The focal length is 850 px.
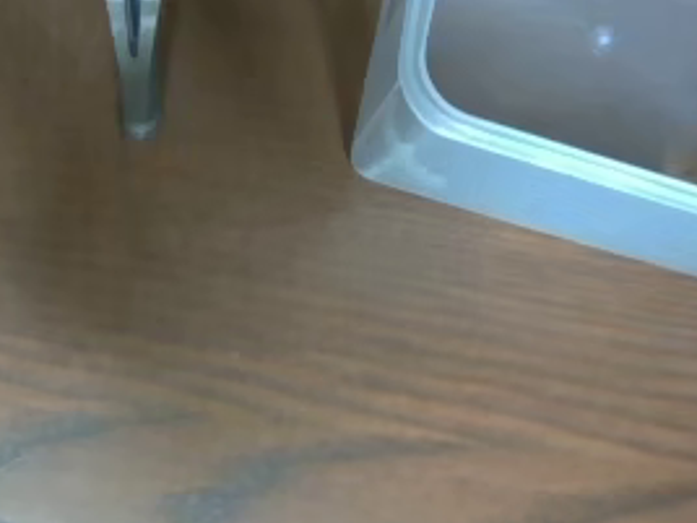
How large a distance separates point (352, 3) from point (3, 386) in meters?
0.195

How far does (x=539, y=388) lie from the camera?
13.07 inches

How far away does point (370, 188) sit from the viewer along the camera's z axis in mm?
327

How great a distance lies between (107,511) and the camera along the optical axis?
283mm

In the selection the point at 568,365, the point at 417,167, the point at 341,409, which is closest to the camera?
the point at 417,167

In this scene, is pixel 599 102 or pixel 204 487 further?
pixel 599 102

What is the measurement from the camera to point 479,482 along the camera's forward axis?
0.321 m

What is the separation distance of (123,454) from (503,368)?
0.143m

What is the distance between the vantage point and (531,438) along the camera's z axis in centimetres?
32.8

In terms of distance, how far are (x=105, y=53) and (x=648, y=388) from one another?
238 mm

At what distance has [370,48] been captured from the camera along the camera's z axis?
335mm

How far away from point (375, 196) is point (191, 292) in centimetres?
7.8

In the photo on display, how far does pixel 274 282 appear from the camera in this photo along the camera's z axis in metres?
0.311

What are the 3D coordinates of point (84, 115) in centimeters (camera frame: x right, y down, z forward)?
(-9.7, -5.4, 30.2)

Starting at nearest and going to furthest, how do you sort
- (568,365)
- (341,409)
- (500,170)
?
(500,170) → (341,409) → (568,365)

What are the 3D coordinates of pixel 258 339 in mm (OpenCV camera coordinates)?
(-33, 28, 306)

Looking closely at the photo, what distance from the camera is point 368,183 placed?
327mm

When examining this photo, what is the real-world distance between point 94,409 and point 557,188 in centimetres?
16.6

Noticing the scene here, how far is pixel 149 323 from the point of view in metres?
0.296

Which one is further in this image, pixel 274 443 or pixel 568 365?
pixel 568 365

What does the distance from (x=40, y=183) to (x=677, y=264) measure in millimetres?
234

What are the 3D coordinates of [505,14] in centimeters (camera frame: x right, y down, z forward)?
(5.8, -9.5, 35.1)

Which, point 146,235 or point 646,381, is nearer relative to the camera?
point 146,235
